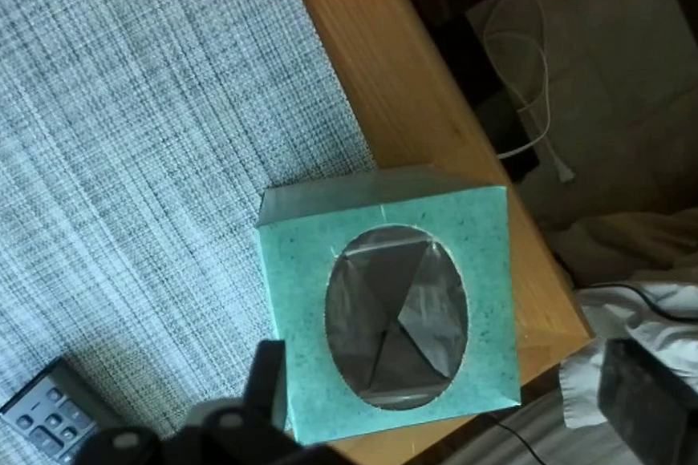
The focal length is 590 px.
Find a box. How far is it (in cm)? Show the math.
Pixel: (383, 241)
Endpoints: (273, 318), (509, 281)
Size in pixels = sqrt((509 - 273)**2 + (318 - 281)**2) = 239 px
True size ~ 10.7 cm
Distance = focal length * true size / size in pixels = 590 * 10.7 / 239 = 26.4 cm
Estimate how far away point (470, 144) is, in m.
0.38
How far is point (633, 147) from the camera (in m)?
1.05
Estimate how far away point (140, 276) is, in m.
0.38
